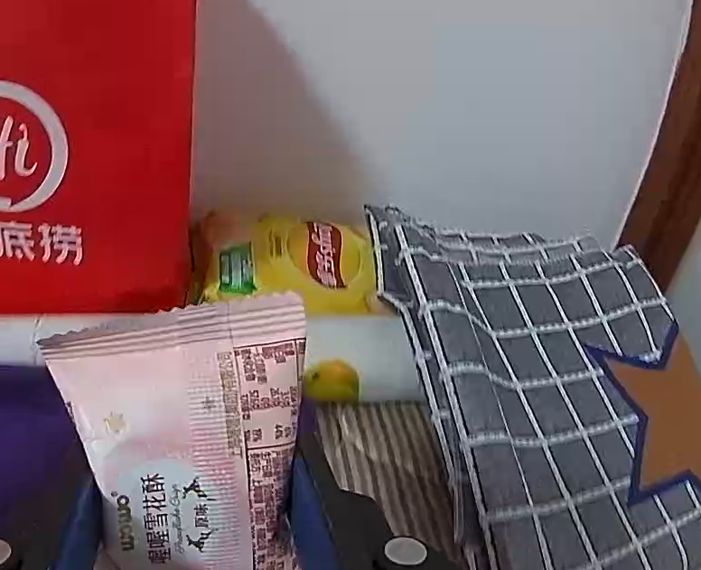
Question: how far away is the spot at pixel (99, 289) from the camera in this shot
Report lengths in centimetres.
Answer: 33.1 centimetres

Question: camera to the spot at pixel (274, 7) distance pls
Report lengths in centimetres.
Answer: 36.2 centimetres

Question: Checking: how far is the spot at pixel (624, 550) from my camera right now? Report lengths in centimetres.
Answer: 28.2 centimetres

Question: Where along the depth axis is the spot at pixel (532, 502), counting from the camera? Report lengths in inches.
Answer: 11.2 inches

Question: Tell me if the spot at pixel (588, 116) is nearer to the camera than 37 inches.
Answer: yes

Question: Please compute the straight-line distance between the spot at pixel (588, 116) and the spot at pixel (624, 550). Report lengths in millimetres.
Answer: 363 millimetres

